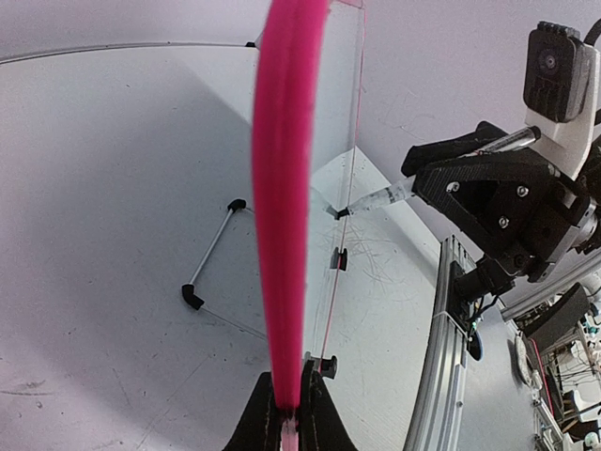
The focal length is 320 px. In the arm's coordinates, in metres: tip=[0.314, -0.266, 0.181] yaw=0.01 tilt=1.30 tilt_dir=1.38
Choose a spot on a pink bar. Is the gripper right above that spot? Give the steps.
Pink bar: at (293, 35)
Spot straight below the gripper: (158, 423)
Error right in the picture ≈ -0.054 m, ignoring height (the point only appears right of the landing spot because of the viewpoint)
Error up in the picture ≈ 0.014 m
Picture right, in the arm's axes = (cos(yaw), sin(yaw)) = (cos(0.01), sin(0.01)) = (1.000, 0.010)
Picture up, in the arm's axes = (-sin(yaw), cos(yaw)) = (-0.010, 1.000)
Move = error right × picture right + error up × picture up = -0.054 × (1.000, 0.010) + 0.014 × (-0.010, 1.000) = (-0.054, 0.013) m
Target = tip + move = (0.314, -0.266) + (-0.054, 0.013) = (0.260, -0.253) m
Distance to move = √((-0.054)² + 0.013²) = 0.056 m
Lined up (within 0.02 m)? 0.056 ≥ 0.02, so no
